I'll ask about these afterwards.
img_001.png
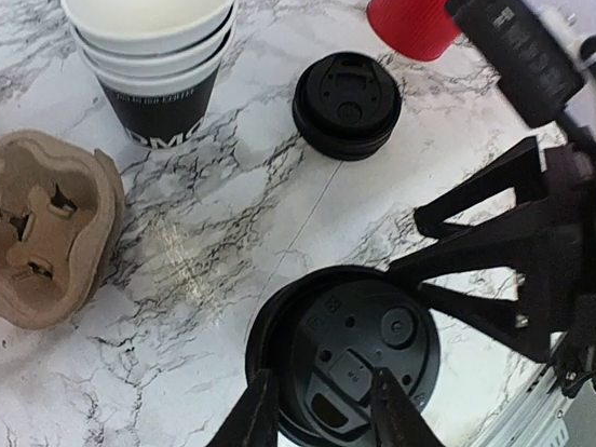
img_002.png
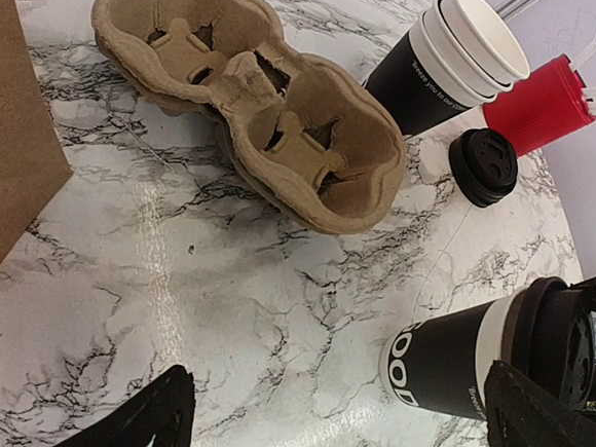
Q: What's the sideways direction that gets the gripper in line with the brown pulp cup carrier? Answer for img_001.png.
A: left
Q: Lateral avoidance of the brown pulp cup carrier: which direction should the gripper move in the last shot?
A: right
